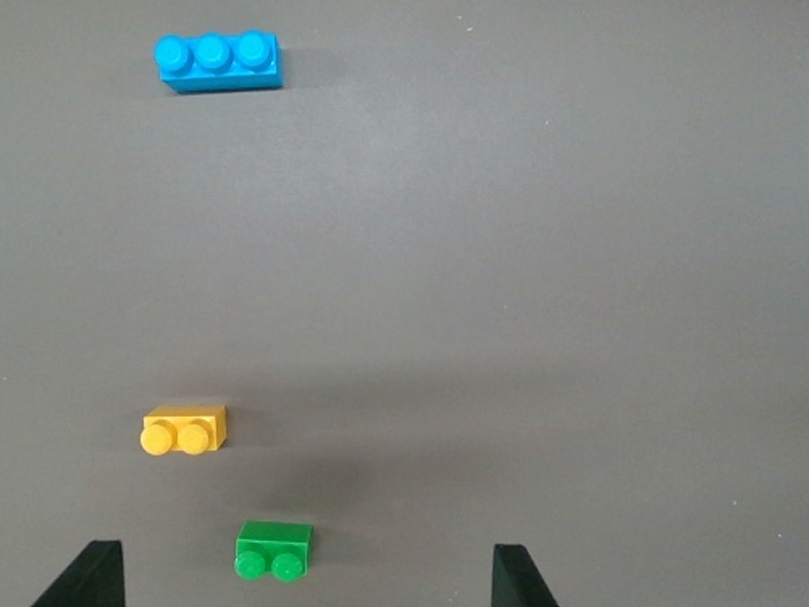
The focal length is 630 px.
If we cropped this photo down to only its right half, would the green two-stud brick at (272, 548) still be in it?
no
To drag a selection box from the center of the block at (207, 63) to the center of the green two-stud brick at (272, 548) in top-origin pixel coordinates, would the y displacement be positive or negative?
positive
Is a leftward sweep from the image centre the one that risks meeting the green two-stud brick at (272, 548)?
yes
If a rail moved the gripper sideways until it reached the block at (207, 63), would it carry the gripper right or left in the camera image?
left
